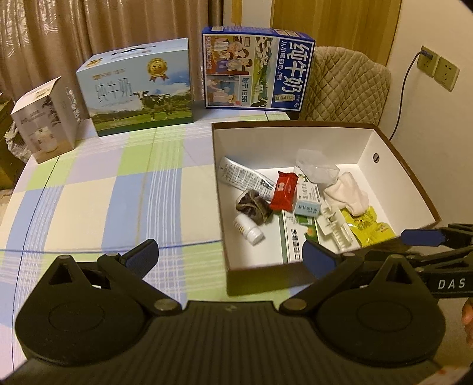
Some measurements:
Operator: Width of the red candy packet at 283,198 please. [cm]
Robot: 3.3
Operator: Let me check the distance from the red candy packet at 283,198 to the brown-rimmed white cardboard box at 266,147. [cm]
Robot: 11.0
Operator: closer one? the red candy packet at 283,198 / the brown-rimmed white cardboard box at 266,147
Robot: red candy packet
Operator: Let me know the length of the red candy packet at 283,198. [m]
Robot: 0.062
